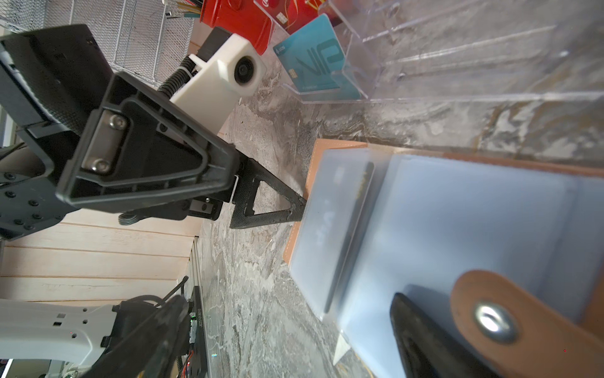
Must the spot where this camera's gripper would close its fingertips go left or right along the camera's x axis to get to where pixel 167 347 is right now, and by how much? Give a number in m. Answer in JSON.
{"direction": "left", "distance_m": 0.047}

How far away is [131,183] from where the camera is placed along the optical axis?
0.097m

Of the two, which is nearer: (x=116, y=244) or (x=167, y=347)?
(x=167, y=347)

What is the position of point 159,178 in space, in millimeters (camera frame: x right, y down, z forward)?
(-59, -3, 96)

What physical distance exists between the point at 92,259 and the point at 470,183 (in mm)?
810

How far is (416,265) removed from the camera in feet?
0.304

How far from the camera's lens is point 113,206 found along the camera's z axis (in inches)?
4.04

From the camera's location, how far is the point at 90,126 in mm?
103

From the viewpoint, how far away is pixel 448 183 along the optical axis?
8.9 centimetres

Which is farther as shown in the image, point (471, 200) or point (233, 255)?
point (233, 255)

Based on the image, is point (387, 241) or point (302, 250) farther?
point (302, 250)

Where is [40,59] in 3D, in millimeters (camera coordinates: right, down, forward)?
(-158, -75, 133)

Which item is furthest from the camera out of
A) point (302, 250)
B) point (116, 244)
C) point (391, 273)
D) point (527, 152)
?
point (116, 244)

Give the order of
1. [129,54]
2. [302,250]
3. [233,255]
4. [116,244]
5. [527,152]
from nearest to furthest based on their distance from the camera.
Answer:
[527,152] → [302,250] → [233,255] → [129,54] → [116,244]

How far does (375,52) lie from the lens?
0.149m

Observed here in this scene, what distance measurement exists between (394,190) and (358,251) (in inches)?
1.51

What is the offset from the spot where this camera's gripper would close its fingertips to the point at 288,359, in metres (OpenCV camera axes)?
(-0.001, 0.076, 0.071)

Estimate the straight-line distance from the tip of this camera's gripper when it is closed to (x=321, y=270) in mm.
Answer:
49

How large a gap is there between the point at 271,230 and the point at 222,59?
0.158 metres

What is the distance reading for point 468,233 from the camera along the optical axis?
0.080 metres

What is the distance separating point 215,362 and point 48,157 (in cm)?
30.5

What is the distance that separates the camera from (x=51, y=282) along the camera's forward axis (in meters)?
0.546

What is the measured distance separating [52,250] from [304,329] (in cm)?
72.8

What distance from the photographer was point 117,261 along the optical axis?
60.7cm

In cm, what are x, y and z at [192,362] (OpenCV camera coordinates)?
(-16.6, 28.0, 36.1)

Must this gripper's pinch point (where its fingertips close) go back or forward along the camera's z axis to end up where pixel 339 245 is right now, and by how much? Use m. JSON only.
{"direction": "forward", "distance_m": 0.032}

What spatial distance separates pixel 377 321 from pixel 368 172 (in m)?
0.071
